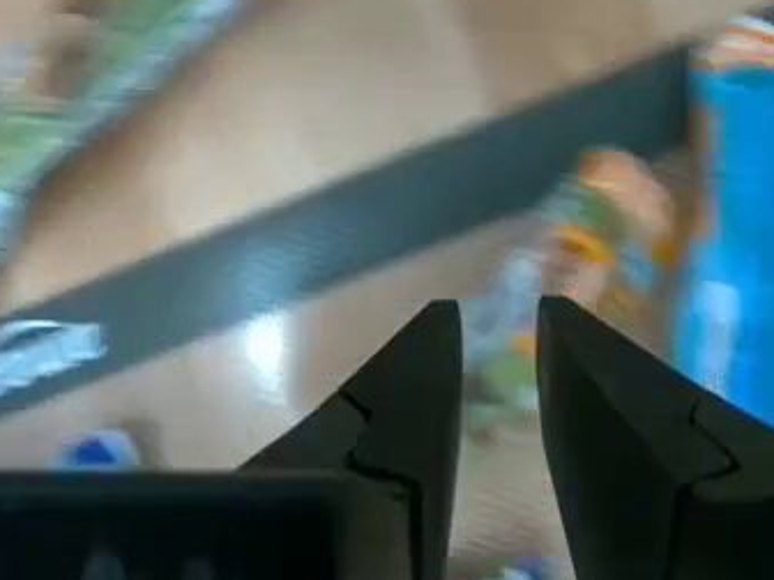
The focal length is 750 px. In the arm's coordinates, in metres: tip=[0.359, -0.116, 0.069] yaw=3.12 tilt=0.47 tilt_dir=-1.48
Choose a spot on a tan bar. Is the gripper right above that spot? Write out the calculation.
Tan bar: pixel (593, 245)
Where the gripper would land: (497, 319)
Offset right in the picture ≈ 0.021 m
Offset up in the picture ≈ 0.016 m
Picture right, in the arm's axes = (cos(yaw), sin(yaw)) = (cos(3.12), sin(3.12)) = (-1.000, 0.022)
Picture up, in the arm's axes = (-sin(yaw), cos(yaw)) = (-0.022, -1.000)
Move = offset right · picture right + offset up · picture up = 0.021 · (-1.000, 0.022) + 0.016 · (-0.022, -1.000) = (-0.021, -0.016) m
Target = tip + move = (0.359, -0.116) + (-0.021, -0.016) = (0.338, -0.132) m
Length of the move = √((-0.021)² + (-0.016)²) = 0.026 m
Lined up (within 0.02 m)? 0.026 ≥ 0.02, so no
